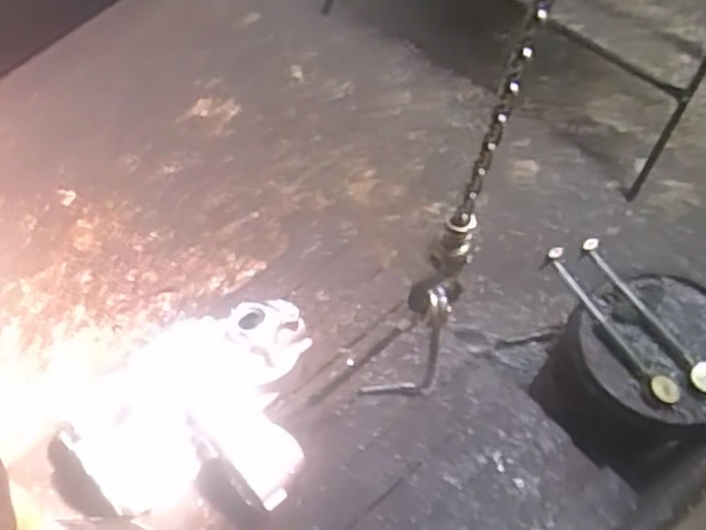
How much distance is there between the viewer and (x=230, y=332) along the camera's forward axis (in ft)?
4.396

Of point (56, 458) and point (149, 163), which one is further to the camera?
point (149, 163)

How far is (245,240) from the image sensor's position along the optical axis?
1872 millimetres

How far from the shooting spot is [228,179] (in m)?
1.854

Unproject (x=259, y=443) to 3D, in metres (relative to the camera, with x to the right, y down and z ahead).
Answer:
(-0.161, 0.305, 1.282)

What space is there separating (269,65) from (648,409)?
4.058 ft

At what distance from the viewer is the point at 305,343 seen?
1389mm

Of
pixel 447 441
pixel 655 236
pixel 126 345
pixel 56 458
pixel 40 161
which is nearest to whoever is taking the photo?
pixel 56 458

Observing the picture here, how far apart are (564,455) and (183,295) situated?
88.2 centimetres

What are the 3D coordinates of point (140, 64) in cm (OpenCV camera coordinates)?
(-56.8, -52.8, 204.1)

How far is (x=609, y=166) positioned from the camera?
207.7 centimetres

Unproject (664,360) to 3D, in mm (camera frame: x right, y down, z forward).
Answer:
(536, 175, 1461)

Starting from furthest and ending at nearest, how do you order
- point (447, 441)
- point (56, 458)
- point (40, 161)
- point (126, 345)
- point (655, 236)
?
point (655, 236) → point (40, 161) → point (126, 345) → point (447, 441) → point (56, 458)

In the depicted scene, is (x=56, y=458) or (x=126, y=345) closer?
(x=56, y=458)

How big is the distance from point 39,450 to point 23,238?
694 millimetres

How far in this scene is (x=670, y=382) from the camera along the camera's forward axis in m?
1.427

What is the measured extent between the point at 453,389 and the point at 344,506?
0.995 feet

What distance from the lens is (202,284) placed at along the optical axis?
1.789 meters

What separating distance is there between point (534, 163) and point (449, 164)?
0.233 metres

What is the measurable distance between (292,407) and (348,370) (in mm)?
131

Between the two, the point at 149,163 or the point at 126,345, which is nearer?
the point at 126,345

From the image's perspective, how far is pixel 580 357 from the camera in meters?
1.465

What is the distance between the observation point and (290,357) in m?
1.353
